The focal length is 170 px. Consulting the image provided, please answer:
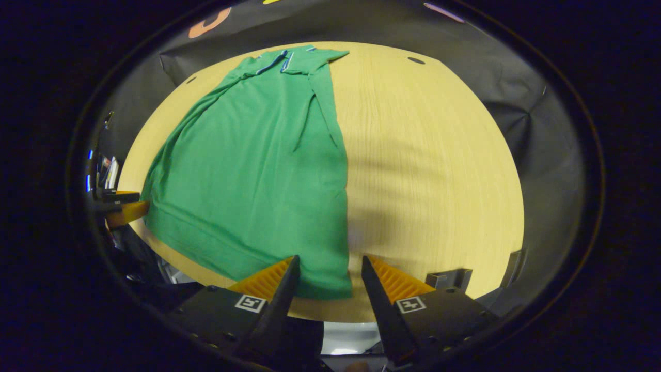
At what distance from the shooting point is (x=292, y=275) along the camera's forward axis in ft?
0.359

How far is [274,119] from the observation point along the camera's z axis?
0.604 ft

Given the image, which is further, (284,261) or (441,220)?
(441,220)

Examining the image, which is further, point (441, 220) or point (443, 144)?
point (443, 144)

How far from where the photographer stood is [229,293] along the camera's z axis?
62mm

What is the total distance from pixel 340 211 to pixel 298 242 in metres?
0.050

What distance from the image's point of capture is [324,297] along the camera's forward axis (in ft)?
0.406

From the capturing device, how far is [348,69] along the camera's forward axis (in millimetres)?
245

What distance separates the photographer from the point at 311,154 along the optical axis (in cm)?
16.7

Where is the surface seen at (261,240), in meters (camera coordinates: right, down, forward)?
(-0.065, 0.053, 0.139)

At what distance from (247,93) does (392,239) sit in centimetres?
32.2

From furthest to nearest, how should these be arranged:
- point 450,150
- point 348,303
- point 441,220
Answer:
point 450,150
point 441,220
point 348,303

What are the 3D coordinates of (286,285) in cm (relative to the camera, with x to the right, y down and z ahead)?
(-3.1, 7.5, 9.5)

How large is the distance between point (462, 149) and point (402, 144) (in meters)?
0.105

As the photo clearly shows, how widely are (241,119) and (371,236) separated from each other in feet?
0.761

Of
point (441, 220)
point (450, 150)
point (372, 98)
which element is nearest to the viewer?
point (441, 220)

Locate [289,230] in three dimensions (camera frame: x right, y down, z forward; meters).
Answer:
(-0.038, 0.041, 0.142)

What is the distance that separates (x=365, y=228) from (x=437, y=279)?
0.094 metres

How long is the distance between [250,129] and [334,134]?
0.107m

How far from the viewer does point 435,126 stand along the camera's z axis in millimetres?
187

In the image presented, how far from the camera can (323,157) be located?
0.545ft

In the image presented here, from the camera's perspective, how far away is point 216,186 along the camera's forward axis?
0.503ft

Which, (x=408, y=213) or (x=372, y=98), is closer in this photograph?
(x=408, y=213)
